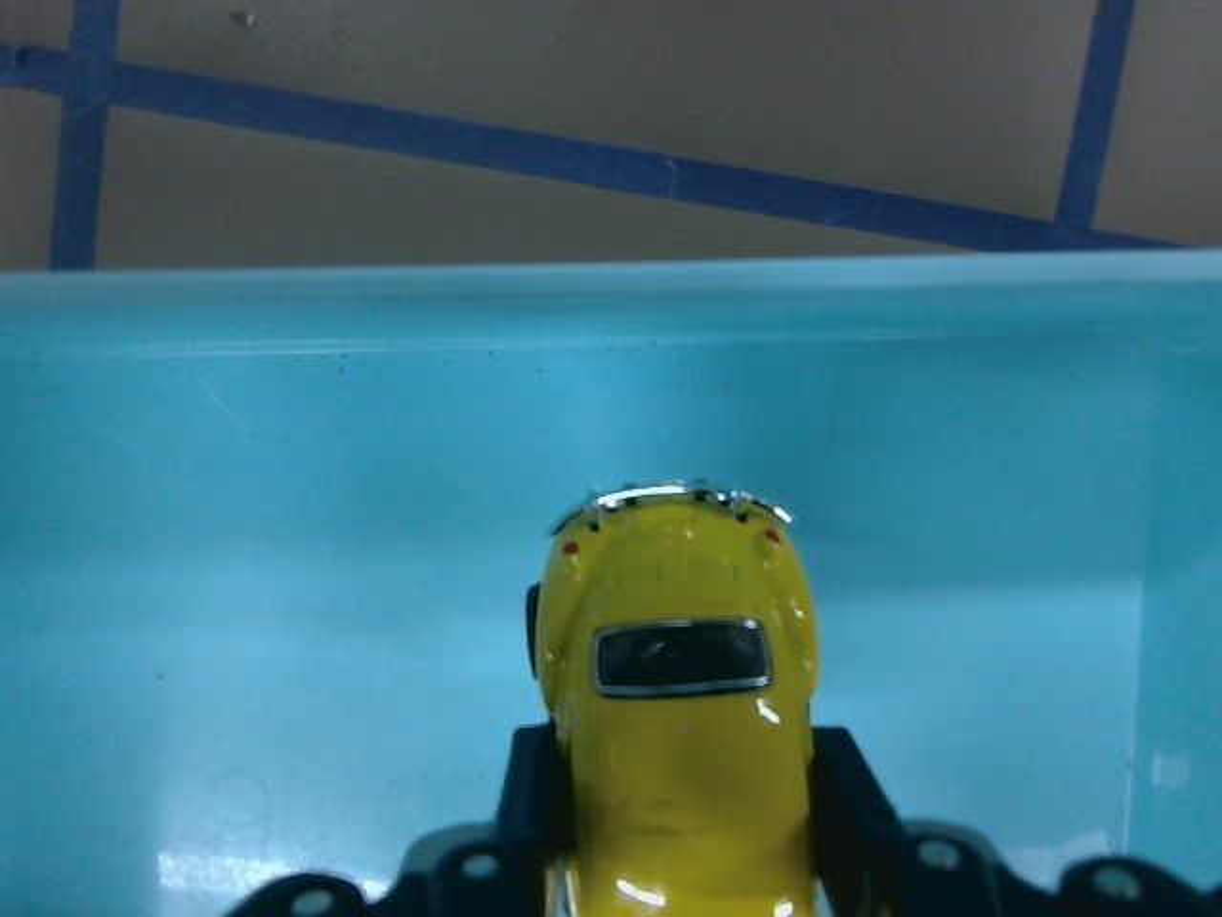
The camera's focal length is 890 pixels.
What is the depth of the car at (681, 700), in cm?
14.6
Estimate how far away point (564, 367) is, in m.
0.218
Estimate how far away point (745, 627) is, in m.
0.138
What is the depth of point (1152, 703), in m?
0.238
